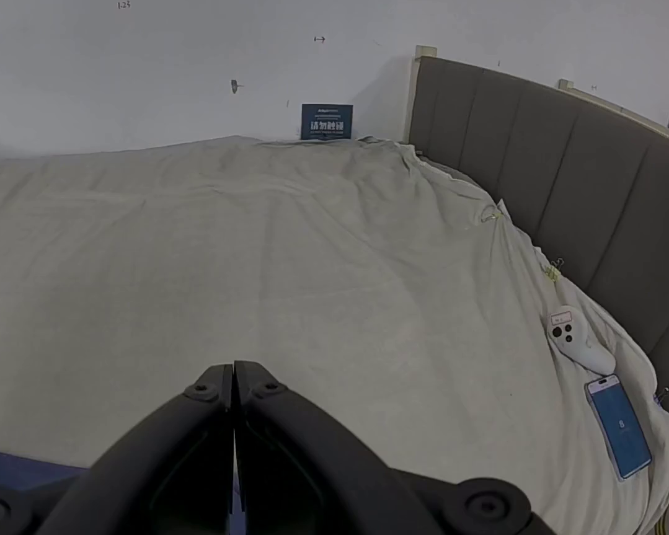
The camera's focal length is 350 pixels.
[request] depth from camera for the point at (x=237, y=53)
Measure in cm. Digits only.
[reply] 90
[request] Of the point at (x=405, y=360) and the point at (x=129, y=143), which lies nearer to the camera?
[reply] point at (x=405, y=360)
[request] Between the point at (x=524, y=84) and the point at (x=60, y=7), how far is it in cm? Digits only.
[reply] 127
[request] Is it the case that the point at (x=281, y=147) is closer to the camera than the point at (x=524, y=84)? (Y/N)
[reply] N.
[request] Find the distance between the point at (x=60, y=7) and the camera. Measure in cm. Digits only.
[reply] 61
[request] Kindly provide the distance between the point at (x=281, y=147) and the point at (x=405, y=360). Measure in cm. Digits only.
[reply] 77
[request] The point at (x=129, y=143) and the point at (x=248, y=250): distance in cm? Digits only.
[reply] 75
[request] What's the depth to the point at (x=248, y=250) in cm? Digits only.
[reply] 55
